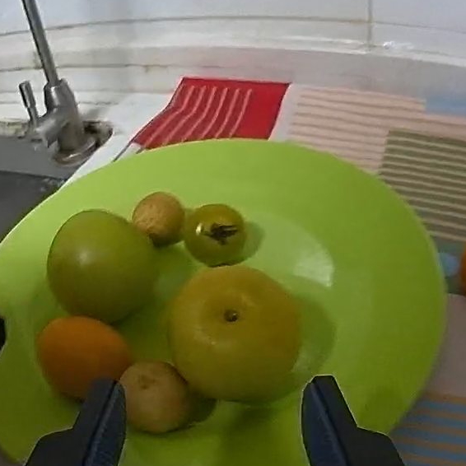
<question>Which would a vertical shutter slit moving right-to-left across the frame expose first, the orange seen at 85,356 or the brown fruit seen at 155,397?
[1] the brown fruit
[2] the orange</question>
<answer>1</answer>
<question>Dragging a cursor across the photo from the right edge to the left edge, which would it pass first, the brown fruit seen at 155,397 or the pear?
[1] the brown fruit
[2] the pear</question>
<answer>2</answer>
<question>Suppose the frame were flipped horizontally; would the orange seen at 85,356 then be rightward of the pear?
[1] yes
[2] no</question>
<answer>1</answer>
